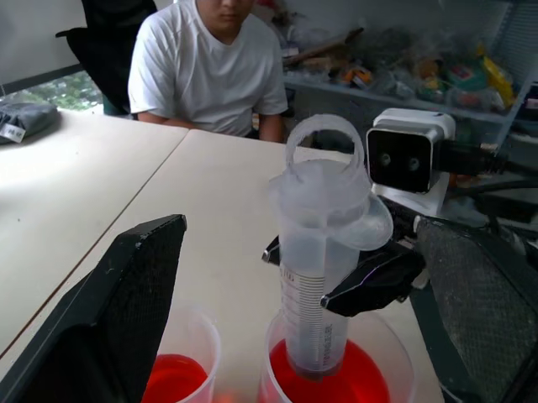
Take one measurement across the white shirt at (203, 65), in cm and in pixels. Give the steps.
Actual size: about 46.2 cm
Opposite edges: (135, 49), (282, 84)
Size in pixels = sqrt((282 - 135)^2 + (84 - 49)^2) = 151 px
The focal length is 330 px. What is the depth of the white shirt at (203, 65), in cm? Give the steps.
Distance from the camera = focal length * actual size / size in pixels = 330 * 46.2 / 151 = 101.0 cm
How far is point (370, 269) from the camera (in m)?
0.156
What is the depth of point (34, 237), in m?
0.387
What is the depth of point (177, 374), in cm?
24.7
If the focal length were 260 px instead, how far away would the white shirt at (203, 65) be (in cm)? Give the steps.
Distance from the camera = focal length * actual size / size in pixels = 260 * 46.2 / 151 = 79.5 cm
